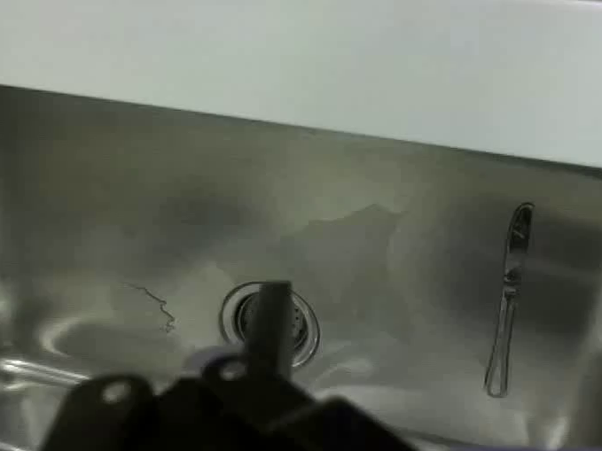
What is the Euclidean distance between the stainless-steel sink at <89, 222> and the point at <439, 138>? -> Around 44.3 cm
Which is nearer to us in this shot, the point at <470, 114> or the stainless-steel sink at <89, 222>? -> The point at <470, 114>
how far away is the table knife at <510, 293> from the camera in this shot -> Around 63.0 cm
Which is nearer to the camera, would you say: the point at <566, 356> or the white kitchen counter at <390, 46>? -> The white kitchen counter at <390, 46>
